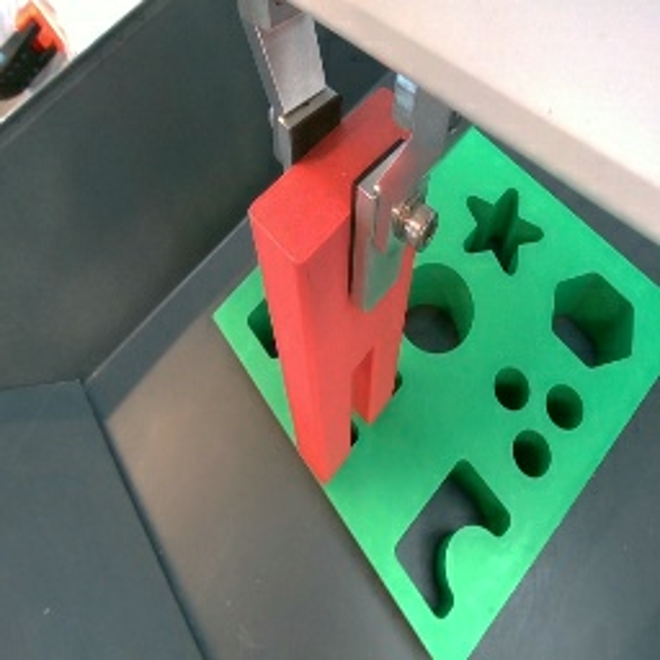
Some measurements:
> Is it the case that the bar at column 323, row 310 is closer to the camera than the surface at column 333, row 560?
Yes
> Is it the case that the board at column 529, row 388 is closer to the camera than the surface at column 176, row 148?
Yes
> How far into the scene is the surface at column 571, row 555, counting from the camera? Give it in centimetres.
About 26.5 cm from the camera.
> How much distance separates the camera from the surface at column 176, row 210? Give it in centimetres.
Roughly 33.8 cm from the viewpoint.
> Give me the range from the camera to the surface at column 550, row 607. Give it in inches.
Depth: 10.2 in.
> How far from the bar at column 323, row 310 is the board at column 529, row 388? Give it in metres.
Around 0.174 m, point to point.
